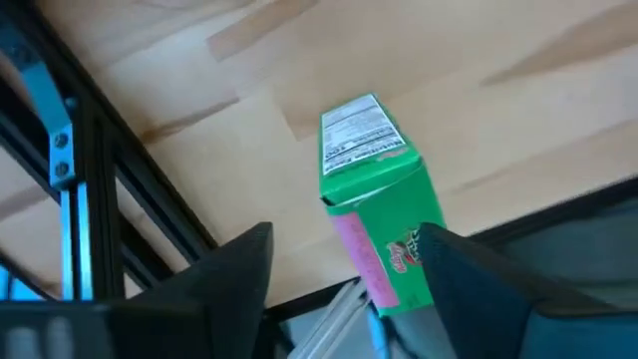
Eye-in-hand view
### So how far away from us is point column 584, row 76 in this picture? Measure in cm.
22.6 centimeters

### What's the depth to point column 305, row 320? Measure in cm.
31.1 centimeters

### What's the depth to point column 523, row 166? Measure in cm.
25.6 centimeters

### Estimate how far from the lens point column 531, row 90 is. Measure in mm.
229 millimeters

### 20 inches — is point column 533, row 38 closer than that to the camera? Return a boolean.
true

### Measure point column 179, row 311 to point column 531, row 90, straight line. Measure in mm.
264 millimeters

